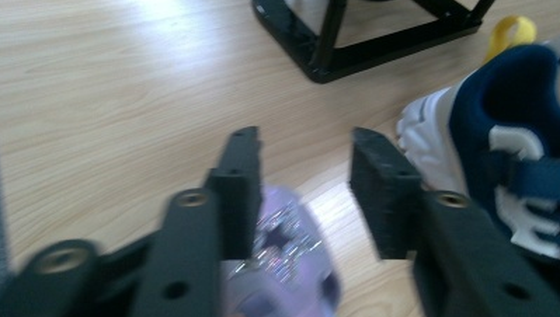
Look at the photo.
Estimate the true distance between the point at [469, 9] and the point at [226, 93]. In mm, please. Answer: 383 millimetres
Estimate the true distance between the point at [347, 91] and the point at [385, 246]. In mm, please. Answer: 233 millimetres
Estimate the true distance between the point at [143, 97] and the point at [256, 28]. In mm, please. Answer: 147 millimetres
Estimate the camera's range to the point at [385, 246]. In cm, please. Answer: 8.4 centimetres
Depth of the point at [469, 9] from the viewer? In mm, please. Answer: 423 millimetres
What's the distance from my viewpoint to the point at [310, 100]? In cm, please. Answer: 28.4 centimetres
